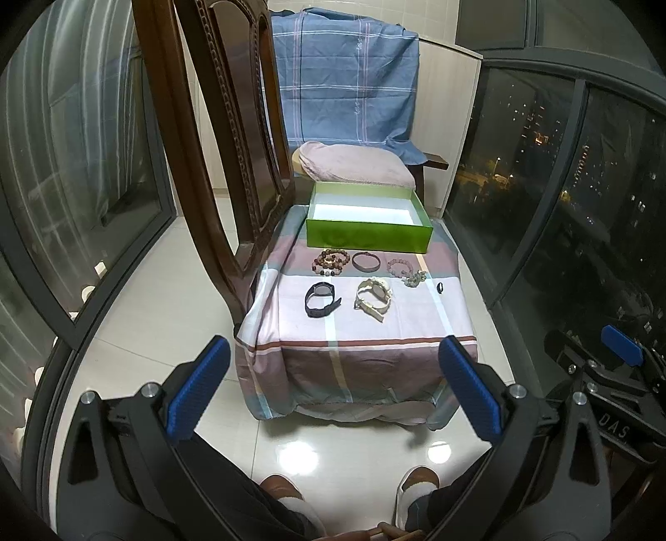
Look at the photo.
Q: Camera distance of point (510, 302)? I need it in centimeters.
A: Approximately 87.3 centimeters.
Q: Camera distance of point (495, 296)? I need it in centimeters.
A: Approximately 95.6 centimeters.
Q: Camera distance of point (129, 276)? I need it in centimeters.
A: Approximately 94.9 centimeters.
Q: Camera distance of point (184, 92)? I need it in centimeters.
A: Approximately 17.9 centimeters.
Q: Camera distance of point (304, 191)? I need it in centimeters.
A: Approximately 83.2 centimeters.
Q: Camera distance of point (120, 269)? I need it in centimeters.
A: Approximately 88.9 centimeters.
